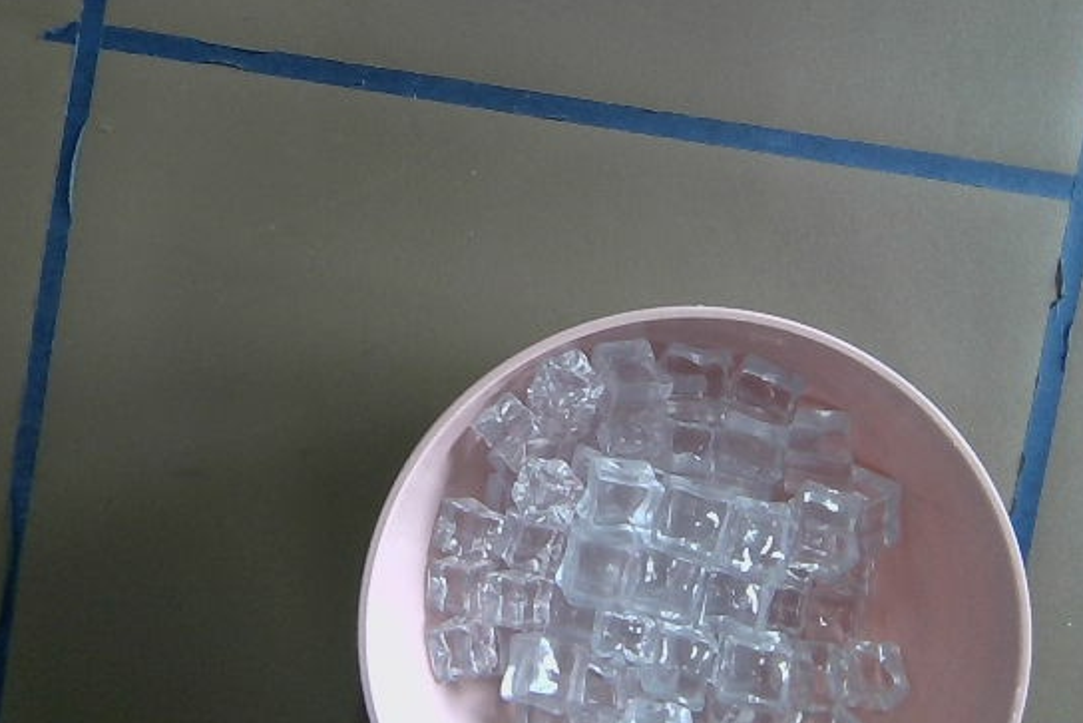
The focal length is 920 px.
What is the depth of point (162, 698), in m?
0.386
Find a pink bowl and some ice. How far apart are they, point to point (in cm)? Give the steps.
Pink bowl: pixel (950, 600), depth: about 30.3 cm
Ice: pixel (468, 526), depth: about 33.3 cm
Gap across the image: about 16.1 cm
Depth gap = 33.3 - 30.3 = 3.0 cm
Straight-line distance = sqrt(gap across the image^2 + depth gap^2) = sqrt(16.1^2 + 3.0^2) = 16.4 cm
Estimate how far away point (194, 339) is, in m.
0.380
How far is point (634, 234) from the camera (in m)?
0.370
